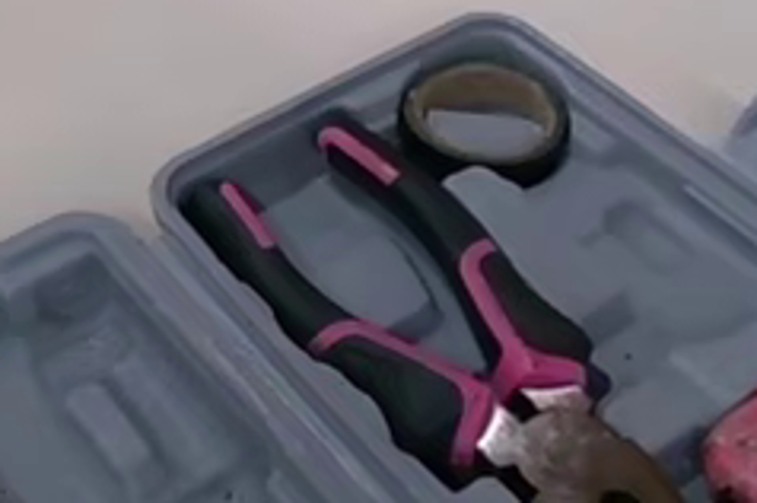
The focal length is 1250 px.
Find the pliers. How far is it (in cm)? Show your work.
Location: (520, 421)
Opposite edges: (452, 487), (590, 350)
Apparent span = sqrt((590 - 452)^2 + (487 - 350)^2) = 194 px
Physical span: about 4.3 cm
Depth = focal length * physical span / apparent span = 1250 * 4.3 / 194 = 27.7 cm
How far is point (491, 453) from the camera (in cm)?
25.9
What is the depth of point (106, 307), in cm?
30.1
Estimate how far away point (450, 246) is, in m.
0.293
